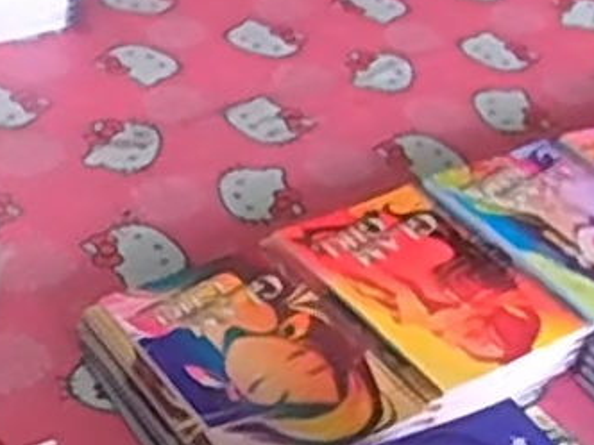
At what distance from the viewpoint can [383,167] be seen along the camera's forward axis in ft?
3.785

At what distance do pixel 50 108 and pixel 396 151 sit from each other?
1.133ft

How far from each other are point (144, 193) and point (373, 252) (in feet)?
0.736

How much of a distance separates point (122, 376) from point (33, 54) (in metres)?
0.502

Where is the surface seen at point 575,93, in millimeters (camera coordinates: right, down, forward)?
(298, -140, 1310)

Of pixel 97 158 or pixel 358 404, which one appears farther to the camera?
pixel 97 158

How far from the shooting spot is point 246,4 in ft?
4.547

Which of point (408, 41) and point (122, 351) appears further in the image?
point (408, 41)

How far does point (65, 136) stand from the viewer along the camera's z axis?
1.107 m

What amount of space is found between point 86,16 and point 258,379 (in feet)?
2.042

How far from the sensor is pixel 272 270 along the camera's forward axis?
2.983 feet

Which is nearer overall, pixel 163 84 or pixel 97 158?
pixel 97 158

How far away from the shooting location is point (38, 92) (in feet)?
3.806

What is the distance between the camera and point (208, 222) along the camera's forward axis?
1023 millimetres

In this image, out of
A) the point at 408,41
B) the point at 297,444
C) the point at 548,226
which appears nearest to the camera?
the point at 297,444

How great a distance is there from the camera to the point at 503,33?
4.676 feet

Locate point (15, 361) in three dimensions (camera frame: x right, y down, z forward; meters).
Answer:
(-0.209, 0.104, 0.857)

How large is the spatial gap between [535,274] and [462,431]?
0.920 feet

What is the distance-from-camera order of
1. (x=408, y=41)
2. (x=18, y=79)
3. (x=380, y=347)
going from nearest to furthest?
1. (x=380, y=347)
2. (x=18, y=79)
3. (x=408, y=41)

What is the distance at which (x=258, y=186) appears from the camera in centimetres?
108.3

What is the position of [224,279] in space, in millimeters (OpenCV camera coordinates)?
(-56, 44, 893)

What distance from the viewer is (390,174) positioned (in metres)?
1.142

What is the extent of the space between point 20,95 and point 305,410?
519 mm
